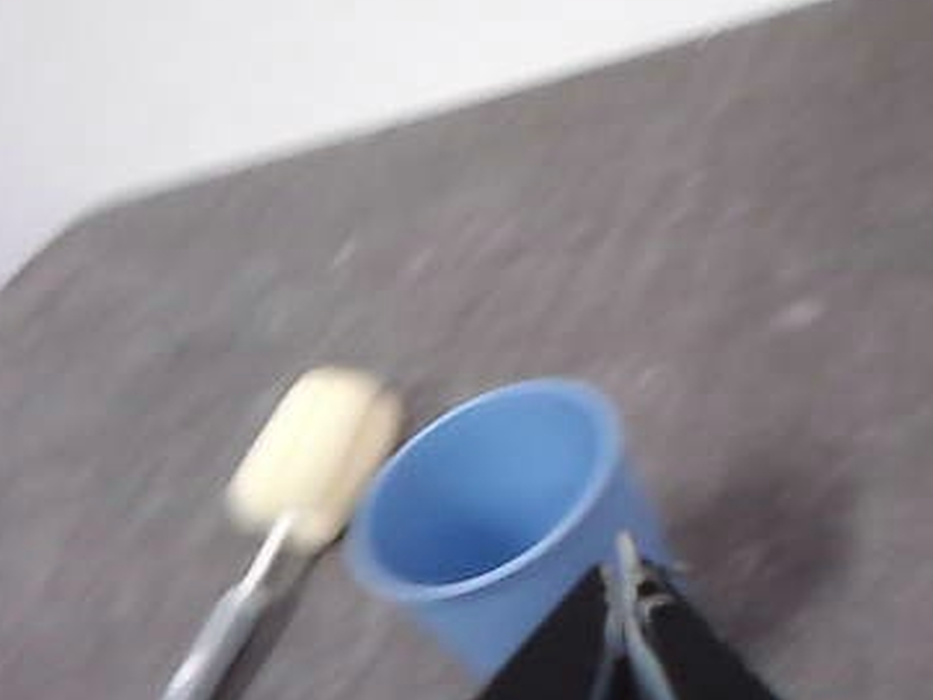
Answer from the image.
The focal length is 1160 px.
gripper lateral delta to the brush:
left by 14.7 cm
fingertip plane to the cup:
22.4 cm
the cup lateral position vs fingertips:
left by 4.4 cm
